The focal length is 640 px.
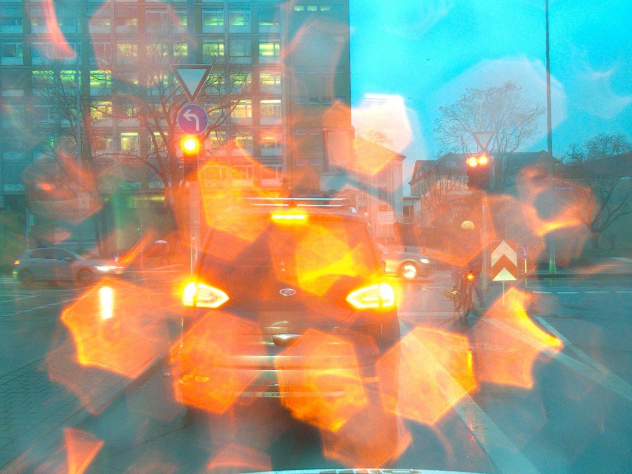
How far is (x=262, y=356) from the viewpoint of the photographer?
4.64 metres

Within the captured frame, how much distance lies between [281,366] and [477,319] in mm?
8484

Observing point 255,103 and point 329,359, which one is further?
point 255,103

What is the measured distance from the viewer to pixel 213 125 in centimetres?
1267

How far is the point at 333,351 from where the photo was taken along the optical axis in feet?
15.4

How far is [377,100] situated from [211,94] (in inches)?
186

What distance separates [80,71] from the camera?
11.9 metres

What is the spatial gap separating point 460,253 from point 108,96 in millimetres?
7344

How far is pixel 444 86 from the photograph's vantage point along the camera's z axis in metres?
15.4

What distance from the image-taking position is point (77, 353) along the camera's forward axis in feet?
24.7

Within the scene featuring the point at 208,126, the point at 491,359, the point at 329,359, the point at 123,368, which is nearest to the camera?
the point at 329,359

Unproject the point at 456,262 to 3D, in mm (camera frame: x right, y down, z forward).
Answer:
(2749, 472, 12364)

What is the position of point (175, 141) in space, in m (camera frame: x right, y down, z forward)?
(-2.76, -1.79, 12.60)

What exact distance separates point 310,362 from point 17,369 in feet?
13.4

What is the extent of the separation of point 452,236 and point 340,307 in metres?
8.22

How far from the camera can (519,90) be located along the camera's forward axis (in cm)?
1507

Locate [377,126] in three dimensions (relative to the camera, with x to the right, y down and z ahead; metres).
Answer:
(1.52, -2.61, 15.79)

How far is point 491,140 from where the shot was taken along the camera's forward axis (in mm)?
15354

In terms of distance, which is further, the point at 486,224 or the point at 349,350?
the point at 486,224

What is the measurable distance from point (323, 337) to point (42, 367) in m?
3.70

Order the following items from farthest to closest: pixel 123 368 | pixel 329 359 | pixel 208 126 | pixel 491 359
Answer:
pixel 208 126 → pixel 491 359 → pixel 123 368 → pixel 329 359

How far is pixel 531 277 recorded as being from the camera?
40.1ft

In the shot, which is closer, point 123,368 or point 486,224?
point 123,368
